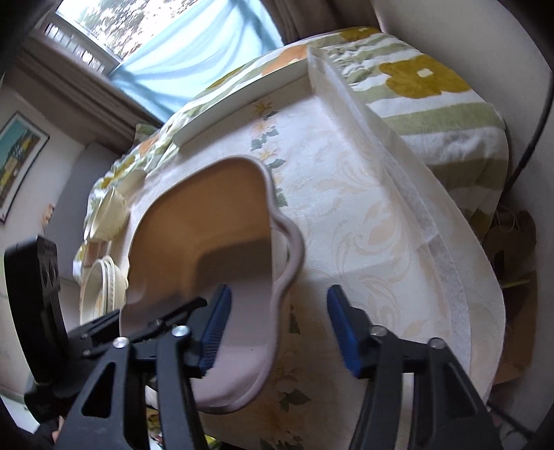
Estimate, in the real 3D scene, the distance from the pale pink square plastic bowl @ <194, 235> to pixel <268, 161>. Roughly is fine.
98 mm
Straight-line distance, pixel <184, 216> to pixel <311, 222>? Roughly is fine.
101 mm
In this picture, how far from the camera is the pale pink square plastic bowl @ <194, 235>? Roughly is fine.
174 mm
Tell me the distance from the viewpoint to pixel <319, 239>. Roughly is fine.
143 mm
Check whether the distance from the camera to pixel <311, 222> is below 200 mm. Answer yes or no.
yes
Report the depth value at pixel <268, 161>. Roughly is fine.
197 mm
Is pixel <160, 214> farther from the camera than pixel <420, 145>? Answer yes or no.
no
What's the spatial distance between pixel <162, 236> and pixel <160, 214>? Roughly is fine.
20 mm
